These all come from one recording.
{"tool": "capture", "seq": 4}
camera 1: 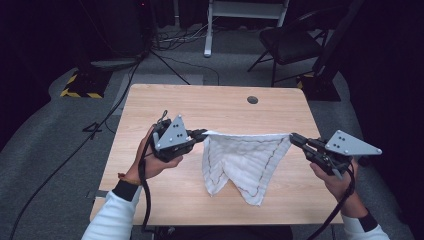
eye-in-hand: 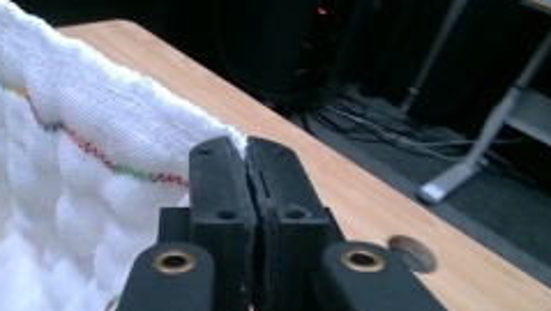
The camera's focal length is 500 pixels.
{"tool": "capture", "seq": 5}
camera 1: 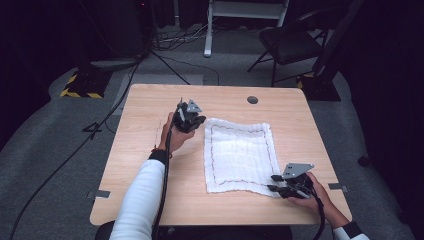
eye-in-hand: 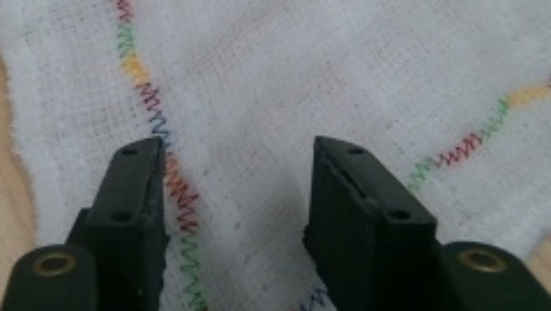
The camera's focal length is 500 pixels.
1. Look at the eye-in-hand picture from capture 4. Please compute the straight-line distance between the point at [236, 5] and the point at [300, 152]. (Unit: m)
1.19 meters
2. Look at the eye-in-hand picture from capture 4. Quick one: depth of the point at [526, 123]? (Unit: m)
1.94 meters
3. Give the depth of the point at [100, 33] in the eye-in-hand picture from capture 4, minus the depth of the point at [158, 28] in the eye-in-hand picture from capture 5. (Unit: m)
0.58 meters
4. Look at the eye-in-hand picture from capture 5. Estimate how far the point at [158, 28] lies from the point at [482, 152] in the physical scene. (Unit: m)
0.08 meters
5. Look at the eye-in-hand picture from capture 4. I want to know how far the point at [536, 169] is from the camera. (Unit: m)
2.16 meters
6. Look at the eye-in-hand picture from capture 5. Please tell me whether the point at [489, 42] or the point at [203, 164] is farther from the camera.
the point at [489, 42]
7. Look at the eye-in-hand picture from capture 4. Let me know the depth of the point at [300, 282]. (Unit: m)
0.08 meters
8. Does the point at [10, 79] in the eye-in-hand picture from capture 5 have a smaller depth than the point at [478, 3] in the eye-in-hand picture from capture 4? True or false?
true
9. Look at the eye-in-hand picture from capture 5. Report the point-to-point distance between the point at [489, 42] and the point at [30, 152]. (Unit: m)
0.11 meters
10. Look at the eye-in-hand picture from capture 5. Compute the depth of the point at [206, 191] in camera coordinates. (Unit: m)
0.10 meters
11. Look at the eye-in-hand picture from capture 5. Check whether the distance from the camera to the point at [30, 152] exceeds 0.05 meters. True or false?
true
